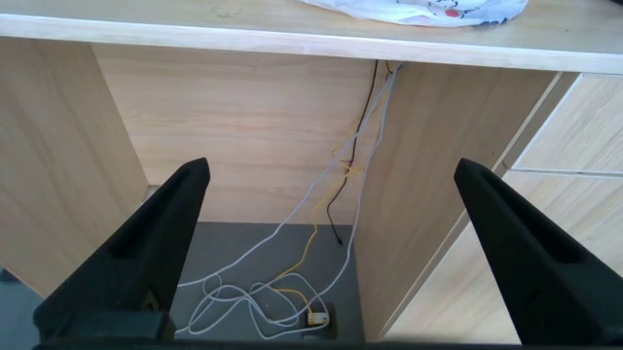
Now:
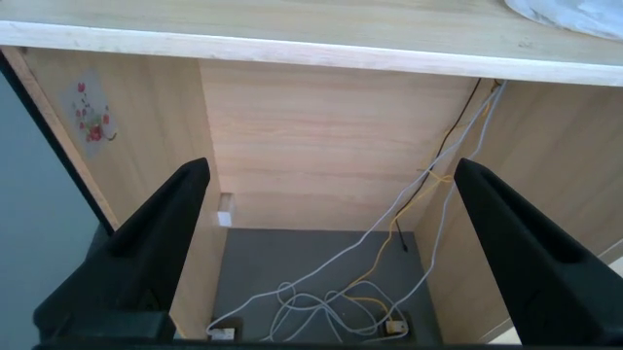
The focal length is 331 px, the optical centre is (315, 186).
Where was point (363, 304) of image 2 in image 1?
[287, 296]
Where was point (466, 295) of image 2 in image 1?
[376, 285]
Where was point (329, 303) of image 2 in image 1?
[253, 295]
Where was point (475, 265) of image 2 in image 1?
[381, 256]
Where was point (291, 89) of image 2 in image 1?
[191, 80]
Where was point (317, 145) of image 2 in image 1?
[231, 136]
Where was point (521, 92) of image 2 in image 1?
[406, 79]
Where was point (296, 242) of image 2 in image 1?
[230, 234]
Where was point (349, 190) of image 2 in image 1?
[275, 181]
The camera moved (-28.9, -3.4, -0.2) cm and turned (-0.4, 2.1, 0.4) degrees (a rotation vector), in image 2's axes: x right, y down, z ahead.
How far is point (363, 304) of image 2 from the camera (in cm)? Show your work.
Same point in image 1: (287, 296)
Lens distortion: small
With the camera's turn undone = (287, 296) rotated by (0.4, -2.1, -0.4) degrees = (276, 294)
Shift in x = 276 - 363 = -87 px
Pixels from centre = 276 - 315 = -39 px
Depth = (focal length × move right - pixels from centre × move ahead) / shift = (331 × (-28.9) - (-39) × (-0.2)) / (-87) = (-9565.9 - 7.8) / (-87) = -9573.7 / (-87) = 110.0 cm
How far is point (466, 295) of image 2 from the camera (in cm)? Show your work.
Same point in image 1: (376, 285)
Lens distortion: small
With the camera's turn undone = (376, 285) rotated by (0.4, -2.1, -0.4) degrees = (364, 282)
Shift in x = 364 - 466 = -102 px
Pixels from centre = 364 - 315 = 49 px
Depth = (focal length × move right - pixels from centre × move ahead) / shift = (331 × (-28.9) - 49 × (-0.2)) / (-102) = (-9565.9 - (-9.8)) / (-102) = -9556.1 / (-102) = 93.7 cm
